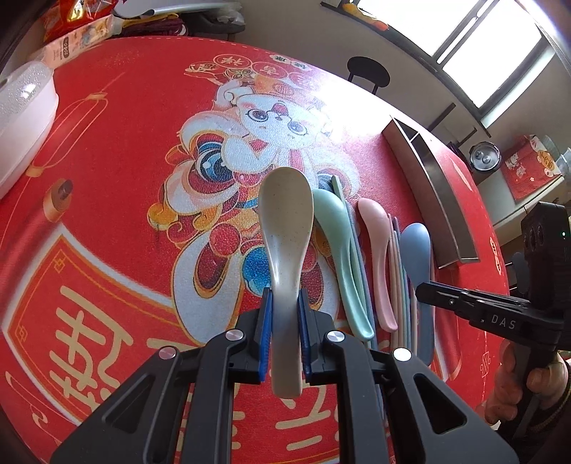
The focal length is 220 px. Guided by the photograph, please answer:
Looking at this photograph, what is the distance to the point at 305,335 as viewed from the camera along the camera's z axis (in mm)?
84

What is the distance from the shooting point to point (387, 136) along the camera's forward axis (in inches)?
13.36

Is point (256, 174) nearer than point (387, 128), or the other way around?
point (256, 174)

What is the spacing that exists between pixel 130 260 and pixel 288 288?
11.4 centimetres

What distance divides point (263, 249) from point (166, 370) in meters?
0.123

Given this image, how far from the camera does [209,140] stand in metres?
0.200

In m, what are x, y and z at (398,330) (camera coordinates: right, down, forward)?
(0.110, 0.089, 0.178)

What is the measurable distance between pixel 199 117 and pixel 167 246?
158 millimetres

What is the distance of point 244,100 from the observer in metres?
0.251

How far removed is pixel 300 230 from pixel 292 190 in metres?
0.028

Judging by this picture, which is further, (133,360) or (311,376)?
(133,360)

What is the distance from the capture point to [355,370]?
0.198 feet

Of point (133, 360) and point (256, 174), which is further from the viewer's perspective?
point (256, 174)

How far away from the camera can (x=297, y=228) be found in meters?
0.137

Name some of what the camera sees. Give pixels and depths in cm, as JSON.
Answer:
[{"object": "blue spoon", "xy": [416, 246], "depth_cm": 18.8}, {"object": "beige spoon", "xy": [286, 211], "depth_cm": 14.0}]

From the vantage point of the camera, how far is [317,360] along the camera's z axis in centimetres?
7.1

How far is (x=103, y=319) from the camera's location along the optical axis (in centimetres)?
10.5

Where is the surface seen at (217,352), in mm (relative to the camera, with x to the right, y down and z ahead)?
(-24, 41, 68)
